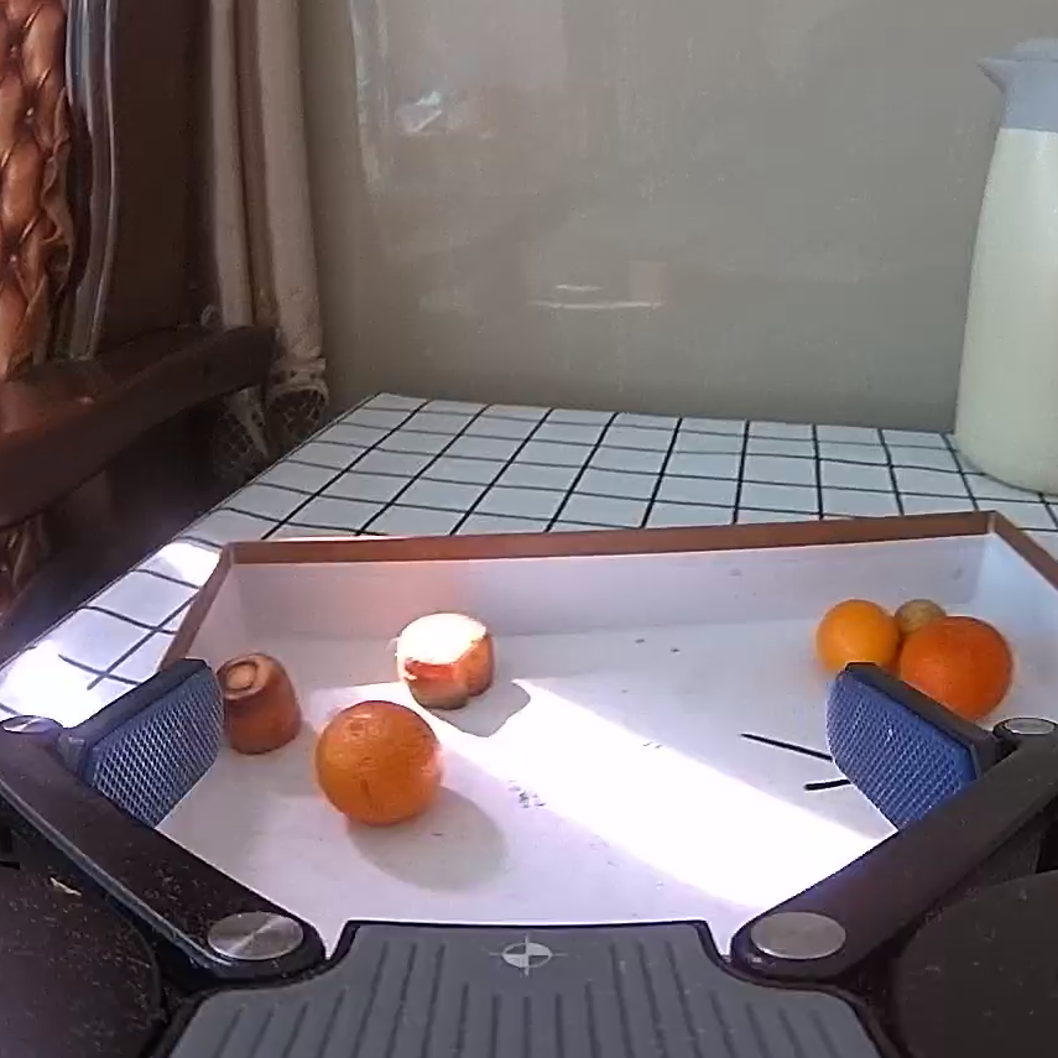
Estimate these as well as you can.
### Can I get the width of the orange at <380, 761>?
3.9cm

### Tell me the distance between the camera and the orange at <380, 761>.
26.2cm

